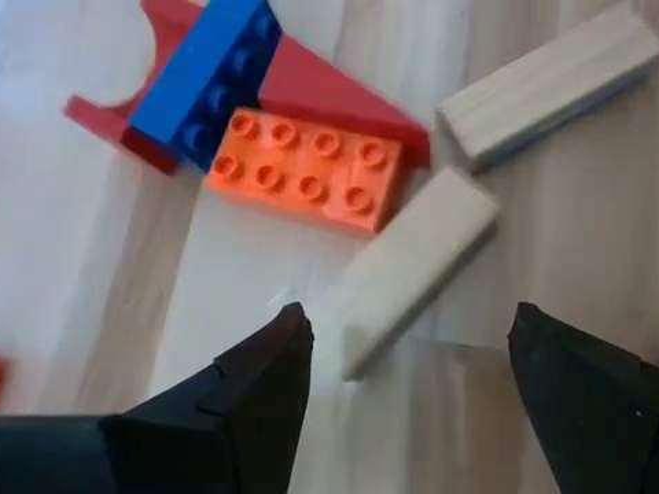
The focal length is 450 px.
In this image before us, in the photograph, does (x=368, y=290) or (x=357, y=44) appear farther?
(x=357, y=44)

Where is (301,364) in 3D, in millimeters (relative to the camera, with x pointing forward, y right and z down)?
(93, -6, 24)

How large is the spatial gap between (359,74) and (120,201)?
0.111 meters

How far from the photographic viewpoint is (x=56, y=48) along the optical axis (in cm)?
22.1

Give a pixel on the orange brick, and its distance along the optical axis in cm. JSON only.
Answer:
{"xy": [309, 155], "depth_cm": 15.1}

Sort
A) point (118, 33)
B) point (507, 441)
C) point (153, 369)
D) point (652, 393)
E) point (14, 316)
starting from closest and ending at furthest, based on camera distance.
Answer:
point (652, 393)
point (507, 441)
point (153, 369)
point (14, 316)
point (118, 33)

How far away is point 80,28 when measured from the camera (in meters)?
0.221

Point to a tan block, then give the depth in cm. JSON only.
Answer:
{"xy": [413, 268], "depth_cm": 14.0}

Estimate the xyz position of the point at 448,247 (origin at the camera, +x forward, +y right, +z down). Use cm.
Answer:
(13.9, 3.8, 0.0)

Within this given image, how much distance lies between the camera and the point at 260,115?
0.510 ft

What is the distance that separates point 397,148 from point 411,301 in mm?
50

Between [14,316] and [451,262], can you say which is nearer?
[451,262]

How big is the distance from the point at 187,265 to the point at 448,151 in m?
0.108

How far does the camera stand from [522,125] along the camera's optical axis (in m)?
0.142

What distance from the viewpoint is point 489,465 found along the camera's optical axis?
13.3cm

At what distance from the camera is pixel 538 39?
0.539 feet

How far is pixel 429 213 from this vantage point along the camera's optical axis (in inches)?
5.62

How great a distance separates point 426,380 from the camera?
14.4 cm
